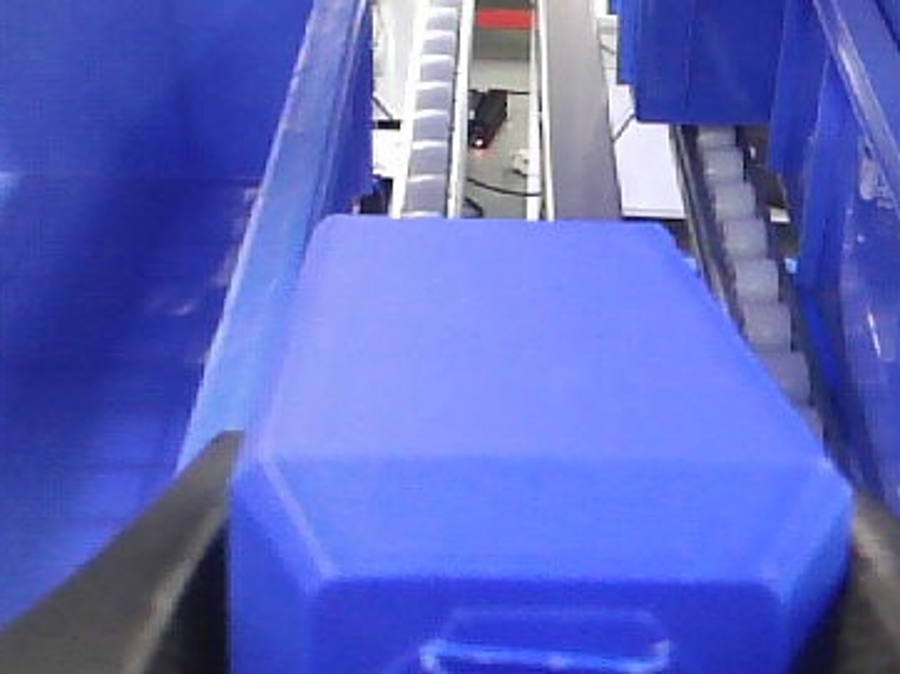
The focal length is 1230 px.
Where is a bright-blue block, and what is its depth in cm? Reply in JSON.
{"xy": [535, 508], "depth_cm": 8.4}
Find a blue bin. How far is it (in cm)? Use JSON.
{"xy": [21, 215], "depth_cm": 64.0}
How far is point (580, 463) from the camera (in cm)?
8.9
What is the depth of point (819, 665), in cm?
8.7
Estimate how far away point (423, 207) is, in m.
0.64
